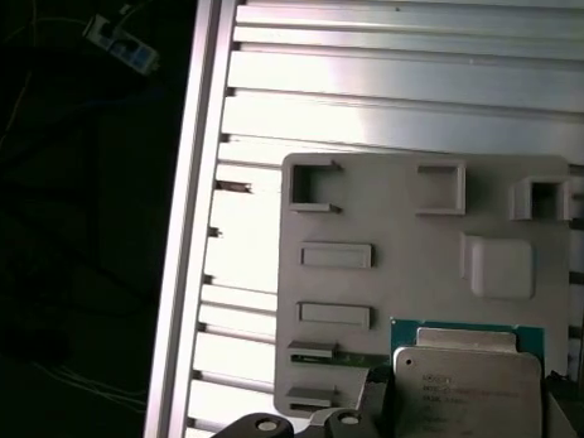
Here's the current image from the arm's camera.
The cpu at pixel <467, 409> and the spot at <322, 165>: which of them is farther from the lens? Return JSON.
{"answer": "spot at <322, 165>"}
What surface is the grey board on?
A shiny, slotted metal table
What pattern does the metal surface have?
It has parallel grooves running across it.
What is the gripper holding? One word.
CPU
